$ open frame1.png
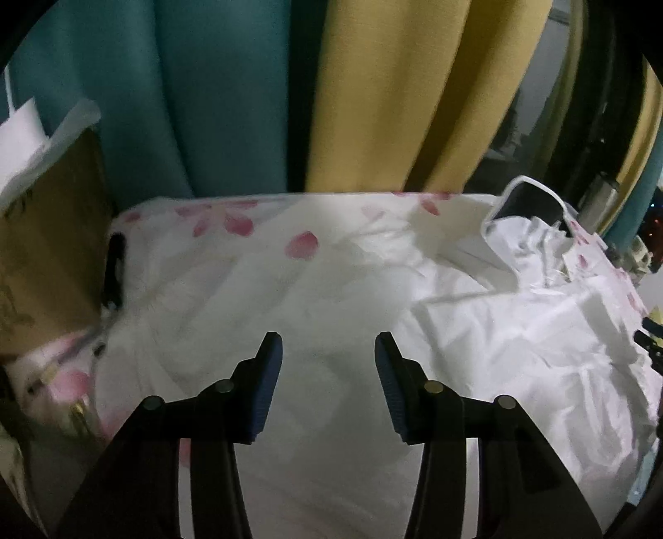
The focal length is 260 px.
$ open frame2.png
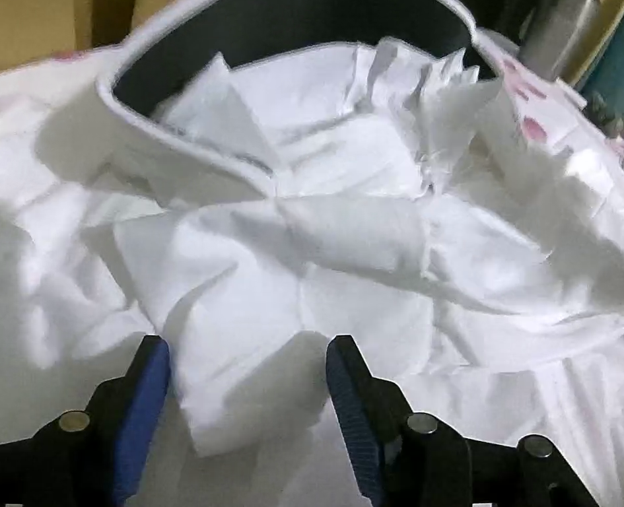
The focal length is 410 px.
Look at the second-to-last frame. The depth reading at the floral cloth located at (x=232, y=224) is 23.9 centimetres.
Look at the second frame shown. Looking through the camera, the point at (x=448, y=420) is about 13.2 centimetres away.
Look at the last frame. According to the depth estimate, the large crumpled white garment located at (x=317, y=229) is 13.7 centimetres from the camera.
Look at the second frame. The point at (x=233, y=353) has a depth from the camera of 11.9 centimetres.
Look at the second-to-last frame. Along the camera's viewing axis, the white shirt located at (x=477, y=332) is 18.5 centimetres out.
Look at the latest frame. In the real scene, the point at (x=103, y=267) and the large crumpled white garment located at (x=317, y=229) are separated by 7.5 centimetres, point to point.
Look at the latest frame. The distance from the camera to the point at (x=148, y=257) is 12.4 centimetres.
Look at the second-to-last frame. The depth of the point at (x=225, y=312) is 17.8 centimetres.
